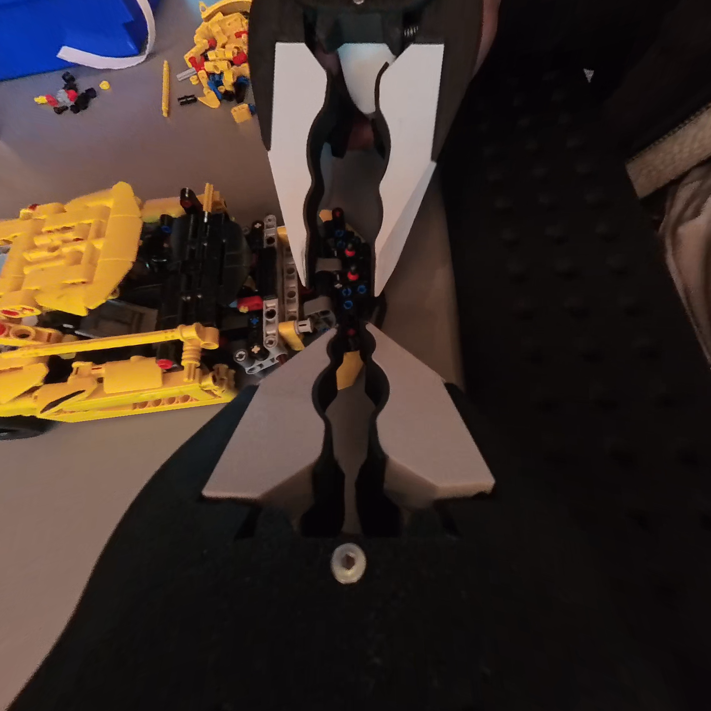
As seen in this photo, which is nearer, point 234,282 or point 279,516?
point 279,516

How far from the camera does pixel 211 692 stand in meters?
0.038

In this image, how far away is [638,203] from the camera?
0.157m

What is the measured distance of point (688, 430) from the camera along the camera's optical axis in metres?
0.119

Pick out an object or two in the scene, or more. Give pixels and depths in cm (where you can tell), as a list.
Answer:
- grey table (77,481): 16.5 cm
- blue bag (57,34): 30.2 cm
- yellow brick car (96,307)

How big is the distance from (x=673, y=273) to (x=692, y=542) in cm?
17.3

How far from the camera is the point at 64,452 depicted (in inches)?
6.76

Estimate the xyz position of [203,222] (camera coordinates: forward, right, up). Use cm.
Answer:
(16.0, -8.1, 7.1)

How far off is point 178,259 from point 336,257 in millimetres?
80

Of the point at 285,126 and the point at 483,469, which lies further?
the point at 285,126

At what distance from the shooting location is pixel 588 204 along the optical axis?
0.161 meters

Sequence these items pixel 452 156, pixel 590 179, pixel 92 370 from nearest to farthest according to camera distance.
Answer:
1. pixel 92 370
2. pixel 590 179
3. pixel 452 156

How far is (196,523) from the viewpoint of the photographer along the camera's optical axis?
0.059 m

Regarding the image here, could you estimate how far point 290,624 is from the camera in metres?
0.043

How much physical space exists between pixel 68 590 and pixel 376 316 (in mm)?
205

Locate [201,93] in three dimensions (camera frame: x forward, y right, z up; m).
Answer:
(0.282, -0.145, 0.248)

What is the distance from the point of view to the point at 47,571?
0.492ft

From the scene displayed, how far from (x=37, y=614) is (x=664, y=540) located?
0.273 metres
